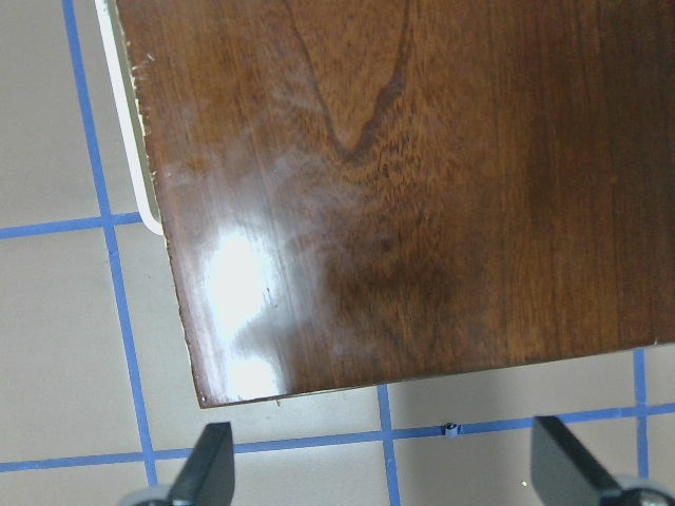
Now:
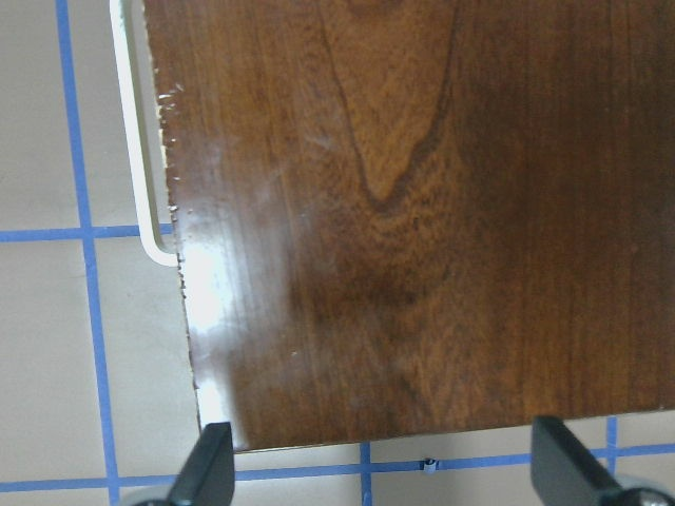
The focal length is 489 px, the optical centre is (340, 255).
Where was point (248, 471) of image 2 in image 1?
[274, 441]
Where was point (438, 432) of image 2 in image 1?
[425, 377]
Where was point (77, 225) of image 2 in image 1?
[98, 214]
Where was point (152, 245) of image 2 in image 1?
[149, 217]
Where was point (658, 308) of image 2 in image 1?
[645, 239]
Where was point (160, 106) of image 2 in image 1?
[134, 78]
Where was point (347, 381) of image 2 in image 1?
[331, 329]
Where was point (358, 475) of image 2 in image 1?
[380, 442]
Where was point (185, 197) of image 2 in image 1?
[163, 162]
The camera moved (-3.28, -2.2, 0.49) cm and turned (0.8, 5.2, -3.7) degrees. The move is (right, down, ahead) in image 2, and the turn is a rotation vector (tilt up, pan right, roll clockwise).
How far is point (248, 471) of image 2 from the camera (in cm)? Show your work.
Match in image 1: (274, 441)
Lens distortion: small
Corrected for the turn = (274, 441) rotated by (-0.8, -5.2, 3.7) degrees = (215, 446)
Shift in x = 215 - 248 = -33 px
Pixels from centre = 215 - 340 = -125 px
Depth = (focal length * move right - pixels from centre * move ahead) / shift = (489 * (-3.28) - (-125) * 0.49) / (-33) = (-1603.92 - (-61.25)) / (-33) = -1542.67 / (-33) = 46.7 cm
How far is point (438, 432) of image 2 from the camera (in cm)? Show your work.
Match in image 1: (425, 377)
Lens distortion: small
Corrected for the turn = (425, 377) rotated by (-0.8, -5.2, 3.7) degrees = (372, 387)
Shift in x = 372 - 438 = -66 px
Pixels from centre = 372 - 340 = 32 px
Depth = (focal length * move right - pixels from centre * move ahead) / shift = (489 * (-3.28) - 32 * 0.49) / (-66) = (-1603.92 - 15.68) / (-66) = -1619.6 / (-66) = 24.5 cm
